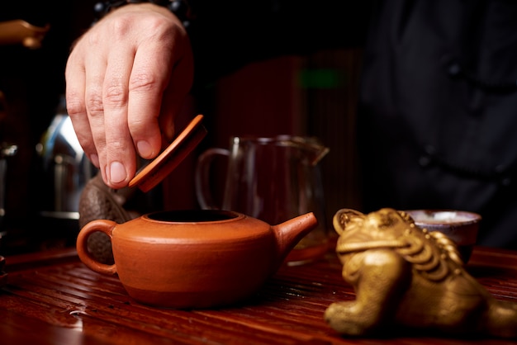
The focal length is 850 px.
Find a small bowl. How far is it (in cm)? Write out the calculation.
Position in the image: (451, 226)
Edges: (408, 210), (476, 238)
Span in the image = √((476 − 408)² + (238 − 210)²) = 74 px
Real span ≈ 5.9 cm
Depth = focal length × real span / span in the image = 850 × 5.9 / 74 = 67.8 cm
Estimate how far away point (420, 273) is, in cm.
54.1
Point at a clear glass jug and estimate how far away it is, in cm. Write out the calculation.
Position in the image: (268, 183)
Edges: (202, 153), (324, 211)
Span in the image = √((324 − 202)² + (211 − 153)²) = 135 px
Real span ≈ 12.4 cm
Depth = focal length × real span / span in the image = 850 × 12.4 / 135 = 78.1 cm
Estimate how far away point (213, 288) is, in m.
0.59
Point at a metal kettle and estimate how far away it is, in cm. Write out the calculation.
Position in the image: (63, 168)
Edges: (63, 96), (63, 218)
Span in the image = 218 − 96 = 122 px
Real span ≈ 13.1 cm
Depth = focal length × real span / span in the image = 850 × 13.1 / 122 = 91.3 cm
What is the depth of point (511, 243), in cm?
98.9
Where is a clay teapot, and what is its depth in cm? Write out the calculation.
Position in the image: (194, 254)
Edges: (82, 261), (315, 226)
Span in the image = √((315 − 82)² + (261 − 226)²) = 236 px
Real span ≈ 16.5 cm
Depth = focal length × real span / span in the image = 850 × 16.5 / 236 = 59.4 cm
